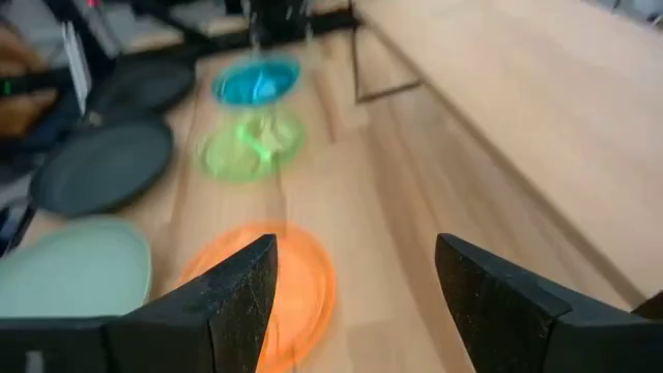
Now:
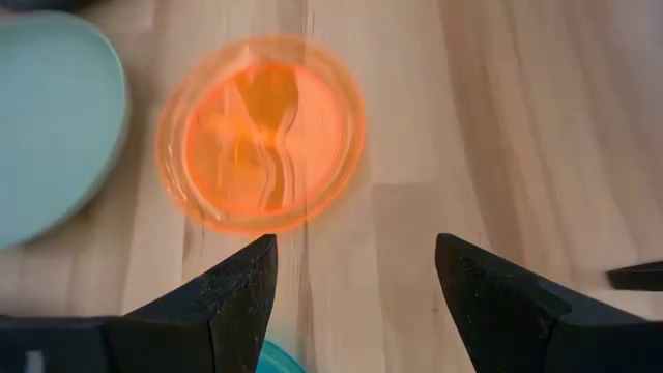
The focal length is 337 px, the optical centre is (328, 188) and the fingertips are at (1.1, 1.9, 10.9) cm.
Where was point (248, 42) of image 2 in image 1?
[243, 228]
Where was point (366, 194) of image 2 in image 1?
[341, 335]
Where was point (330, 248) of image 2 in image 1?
out of view
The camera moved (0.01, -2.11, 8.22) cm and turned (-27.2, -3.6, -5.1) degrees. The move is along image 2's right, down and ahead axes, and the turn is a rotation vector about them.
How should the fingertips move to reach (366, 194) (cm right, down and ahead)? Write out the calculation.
In image 1: (341, 335)
Lens distortion: small, but the shift is too small to rely on once the turn is undone
Depth ~ 23.0 cm
Right of the camera = (x - centre x) * depth / focal length = (366 - 328) * 23.0 / 337 = 2.6 cm
Down from the camera = (y - centre y) * depth / focal length = (194 - 188) * 23.0 / 337 = 0.4 cm
From the fingertips = (right, down, depth) - fingertips = (2.6, 0.4, 23.0) - (1.1, 1.9, 10.9) = (1.5, -1.5, 12.1) cm
Is that point where the fingertips would close? no
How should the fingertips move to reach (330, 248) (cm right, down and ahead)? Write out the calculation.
In image 1: out of view, so can't triangulate
Depth ~ 22.4 cm
Right of the camera = (x - centre x) * depth / focal length = (330 - 328) * 22.4 / 337 = 0.1 cm
Down from the camera = (y - centre y) * depth / focal length = (248 - 188) * 22.4 / 337 = 4.0 cm
From the fingertips = (right, down, depth) - fingertips = (0.1, 4.0, 22.4) - (1.1, 1.9, 10.9) = (-1.0, 2.1, 11.5) cm
Is that point where the fingertips would close? no
